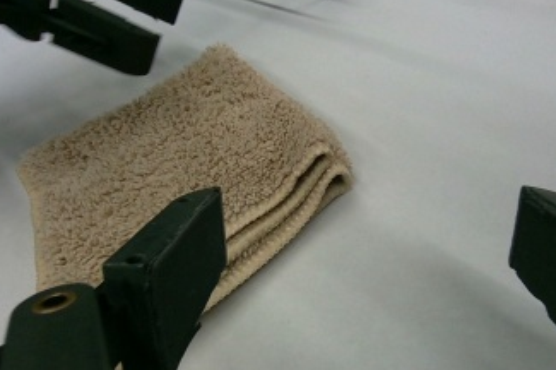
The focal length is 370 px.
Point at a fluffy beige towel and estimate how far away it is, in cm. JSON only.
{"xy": [216, 131], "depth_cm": 18.1}
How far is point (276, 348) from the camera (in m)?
0.131
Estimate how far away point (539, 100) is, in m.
0.167
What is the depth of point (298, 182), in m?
0.155
